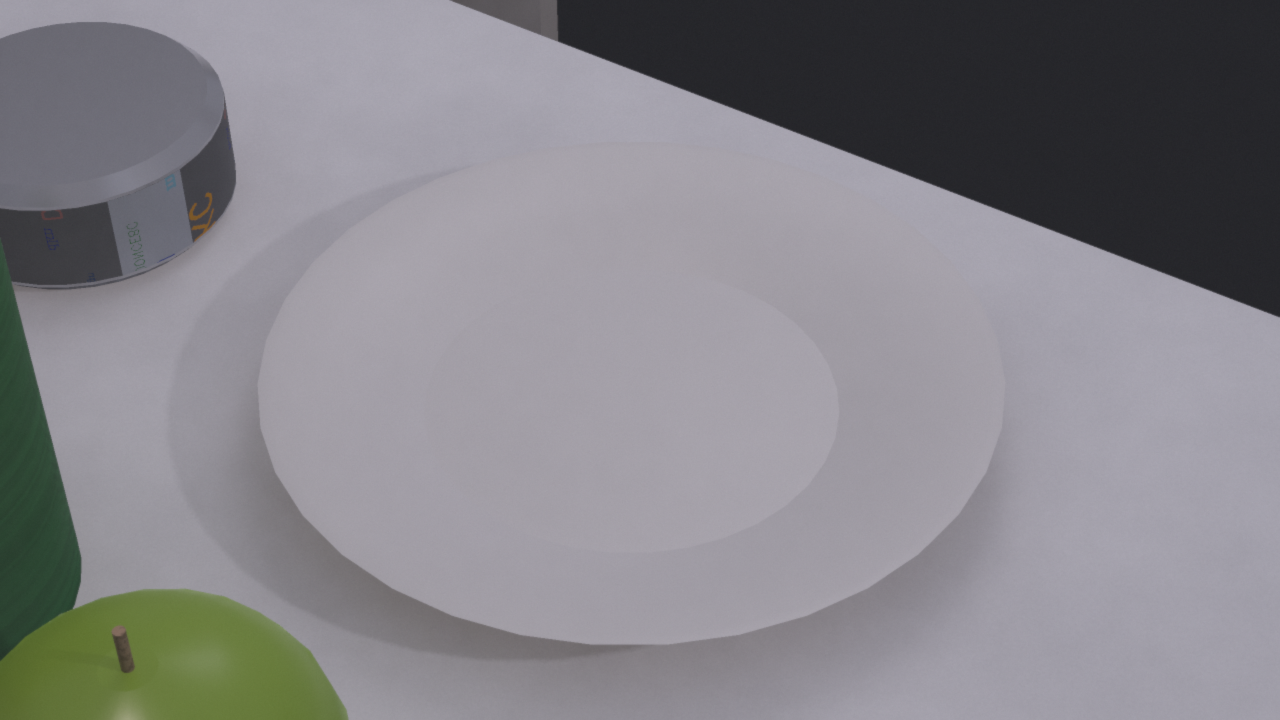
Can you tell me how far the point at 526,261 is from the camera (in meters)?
0.582

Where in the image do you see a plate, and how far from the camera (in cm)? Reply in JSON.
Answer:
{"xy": [631, 393], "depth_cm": 54.8}

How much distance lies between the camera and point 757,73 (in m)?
1.844

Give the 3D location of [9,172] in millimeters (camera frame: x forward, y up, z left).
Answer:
(566, 49, 164)

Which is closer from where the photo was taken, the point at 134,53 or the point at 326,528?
the point at 326,528

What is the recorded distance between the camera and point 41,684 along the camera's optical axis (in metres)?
0.395

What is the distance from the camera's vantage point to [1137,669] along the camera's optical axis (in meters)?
0.486

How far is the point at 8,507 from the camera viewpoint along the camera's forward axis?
1.511 feet

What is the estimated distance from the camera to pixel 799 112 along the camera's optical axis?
5.909 feet

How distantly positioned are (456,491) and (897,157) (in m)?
1.274

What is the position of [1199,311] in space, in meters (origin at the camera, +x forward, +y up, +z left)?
(0.577, 0.013, -0.149)

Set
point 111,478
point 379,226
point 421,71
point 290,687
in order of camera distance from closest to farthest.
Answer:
point 290,687, point 111,478, point 379,226, point 421,71

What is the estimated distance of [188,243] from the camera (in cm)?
59.0

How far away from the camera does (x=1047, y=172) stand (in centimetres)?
173.9

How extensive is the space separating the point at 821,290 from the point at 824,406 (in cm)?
4.0

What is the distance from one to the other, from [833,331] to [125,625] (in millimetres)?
222

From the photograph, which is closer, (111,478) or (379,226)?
(111,478)

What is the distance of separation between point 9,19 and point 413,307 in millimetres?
206
